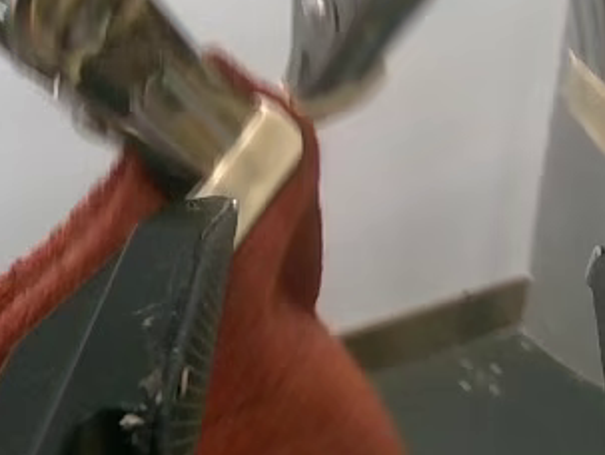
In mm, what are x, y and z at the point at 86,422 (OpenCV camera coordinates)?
(-17, 16, 64)

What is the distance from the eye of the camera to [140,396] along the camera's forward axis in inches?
2.58

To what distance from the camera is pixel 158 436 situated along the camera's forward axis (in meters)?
0.066

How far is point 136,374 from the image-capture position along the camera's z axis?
0.222 ft

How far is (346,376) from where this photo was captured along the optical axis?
0.404ft

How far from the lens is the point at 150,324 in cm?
7.3

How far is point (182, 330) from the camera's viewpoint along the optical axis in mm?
72

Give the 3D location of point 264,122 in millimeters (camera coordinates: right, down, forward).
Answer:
(-5, -15, 110)

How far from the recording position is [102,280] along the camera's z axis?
0.265 feet

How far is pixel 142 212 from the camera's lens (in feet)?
0.351

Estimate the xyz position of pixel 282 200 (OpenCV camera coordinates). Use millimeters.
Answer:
(-3, -4, 110)

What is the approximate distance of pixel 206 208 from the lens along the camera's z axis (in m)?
0.094
